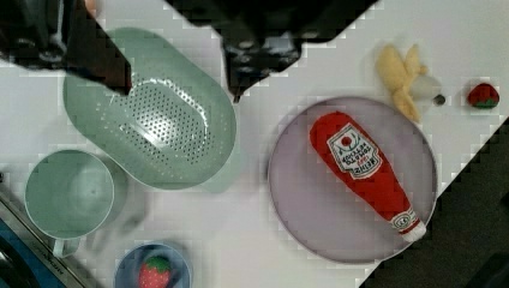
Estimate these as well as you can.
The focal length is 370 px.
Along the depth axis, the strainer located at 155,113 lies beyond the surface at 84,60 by 41.3 cm.
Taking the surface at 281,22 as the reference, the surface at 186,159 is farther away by 44.3 cm.
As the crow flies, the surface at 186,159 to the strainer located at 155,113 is 8.4 cm.
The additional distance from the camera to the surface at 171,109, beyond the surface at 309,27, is 45.4 cm.
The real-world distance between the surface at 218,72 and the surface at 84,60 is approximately 44.5 cm.
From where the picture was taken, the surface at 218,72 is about 57.6 cm away.
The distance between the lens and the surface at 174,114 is 55.4 cm.
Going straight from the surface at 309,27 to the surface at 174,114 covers 47.2 cm.
